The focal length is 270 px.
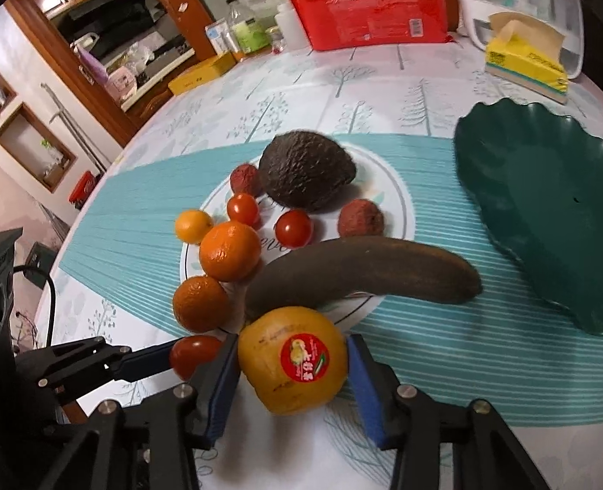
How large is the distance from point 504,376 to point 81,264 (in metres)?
0.52

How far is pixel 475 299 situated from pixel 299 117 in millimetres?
271

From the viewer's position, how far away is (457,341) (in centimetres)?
12.5

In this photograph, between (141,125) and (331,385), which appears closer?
(331,385)

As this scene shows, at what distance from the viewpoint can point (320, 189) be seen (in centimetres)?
17.8

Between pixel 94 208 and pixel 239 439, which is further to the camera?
pixel 94 208

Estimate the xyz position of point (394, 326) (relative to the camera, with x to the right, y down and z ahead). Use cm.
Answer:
(5.5, 4.7, 14.3)

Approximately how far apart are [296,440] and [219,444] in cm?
5.4

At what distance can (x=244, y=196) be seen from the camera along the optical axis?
20.8cm

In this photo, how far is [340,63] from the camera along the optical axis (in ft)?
1.23

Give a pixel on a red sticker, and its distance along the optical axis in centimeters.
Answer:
[293, 365], 9.3 centimeters

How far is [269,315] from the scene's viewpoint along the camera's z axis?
113 mm

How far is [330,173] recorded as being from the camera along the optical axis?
6.90 inches

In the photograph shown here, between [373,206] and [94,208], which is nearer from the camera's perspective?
[373,206]

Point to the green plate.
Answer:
(553, 215)

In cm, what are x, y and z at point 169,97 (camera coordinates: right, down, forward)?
(-81.4, -96.2, 133.6)

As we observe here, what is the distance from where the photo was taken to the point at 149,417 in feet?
0.19

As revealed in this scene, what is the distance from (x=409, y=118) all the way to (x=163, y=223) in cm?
29.2

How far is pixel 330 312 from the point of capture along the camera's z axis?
161 mm
